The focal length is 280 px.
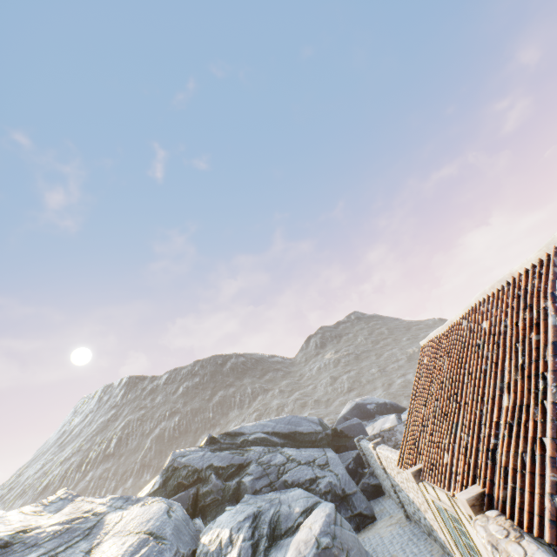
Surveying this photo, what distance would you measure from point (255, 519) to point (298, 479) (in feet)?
16.0

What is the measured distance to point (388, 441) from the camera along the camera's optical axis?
1920cm

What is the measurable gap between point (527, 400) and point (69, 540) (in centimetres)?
1522

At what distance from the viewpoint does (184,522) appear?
1178 cm

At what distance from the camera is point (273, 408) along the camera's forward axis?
230ft

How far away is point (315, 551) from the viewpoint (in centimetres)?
852

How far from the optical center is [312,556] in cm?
840

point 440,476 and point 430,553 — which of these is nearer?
point 440,476

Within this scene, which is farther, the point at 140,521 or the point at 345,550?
the point at 140,521

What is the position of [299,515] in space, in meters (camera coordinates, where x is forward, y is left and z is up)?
(11.14, -0.85, -9.49)

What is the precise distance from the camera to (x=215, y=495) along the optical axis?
16.2 meters

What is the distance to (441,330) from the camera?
8.93 m

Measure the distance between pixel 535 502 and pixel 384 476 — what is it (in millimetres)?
14122

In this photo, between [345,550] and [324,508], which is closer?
[345,550]

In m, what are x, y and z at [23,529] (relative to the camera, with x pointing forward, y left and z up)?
(10.66, 9.75, -9.61)

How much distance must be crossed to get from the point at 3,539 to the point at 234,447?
12491 mm

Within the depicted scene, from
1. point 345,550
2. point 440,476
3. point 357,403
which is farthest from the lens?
point 357,403

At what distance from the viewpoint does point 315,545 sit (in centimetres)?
875

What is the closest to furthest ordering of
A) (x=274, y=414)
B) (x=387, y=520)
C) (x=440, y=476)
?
(x=440, y=476) → (x=387, y=520) → (x=274, y=414)

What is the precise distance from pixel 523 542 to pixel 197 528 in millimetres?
13880

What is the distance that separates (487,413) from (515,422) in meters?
0.83

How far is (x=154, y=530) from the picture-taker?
10180 mm

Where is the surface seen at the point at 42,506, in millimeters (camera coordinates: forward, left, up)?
(13078, 11096, -10728)
